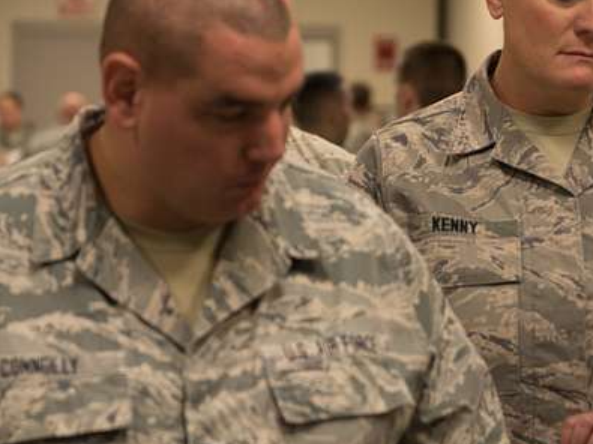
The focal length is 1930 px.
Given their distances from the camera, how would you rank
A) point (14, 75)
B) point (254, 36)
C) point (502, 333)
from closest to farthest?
1. point (254, 36)
2. point (502, 333)
3. point (14, 75)

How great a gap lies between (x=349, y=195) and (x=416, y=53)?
4179 millimetres

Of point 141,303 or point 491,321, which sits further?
point 491,321

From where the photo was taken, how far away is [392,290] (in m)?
1.94

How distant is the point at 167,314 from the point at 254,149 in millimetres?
182

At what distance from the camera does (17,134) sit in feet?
42.6

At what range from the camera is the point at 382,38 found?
46.1 feet

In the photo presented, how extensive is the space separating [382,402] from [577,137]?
3.18 feet

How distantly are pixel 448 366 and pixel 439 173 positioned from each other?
2.45 ft

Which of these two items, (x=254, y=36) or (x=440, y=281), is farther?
(x=440, y=281)

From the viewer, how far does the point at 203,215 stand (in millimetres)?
1824

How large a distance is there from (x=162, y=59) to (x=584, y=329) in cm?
101

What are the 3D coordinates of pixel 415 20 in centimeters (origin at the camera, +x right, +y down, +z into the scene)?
(87, -148, 1408)

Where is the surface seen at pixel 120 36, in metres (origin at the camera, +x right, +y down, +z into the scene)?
(-0.16, -0.17, 1.83)

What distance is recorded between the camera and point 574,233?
2.63 m

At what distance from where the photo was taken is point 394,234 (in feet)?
6.52

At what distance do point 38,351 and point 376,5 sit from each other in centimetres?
1238

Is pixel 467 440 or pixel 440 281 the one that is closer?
pixel 467 440

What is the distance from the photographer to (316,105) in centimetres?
655

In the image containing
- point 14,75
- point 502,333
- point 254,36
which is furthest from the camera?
point 14,75

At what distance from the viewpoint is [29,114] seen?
13.8 metres

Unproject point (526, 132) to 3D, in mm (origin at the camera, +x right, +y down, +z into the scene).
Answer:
(323, -126, 2698)

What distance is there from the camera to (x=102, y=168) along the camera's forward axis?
1903 mm
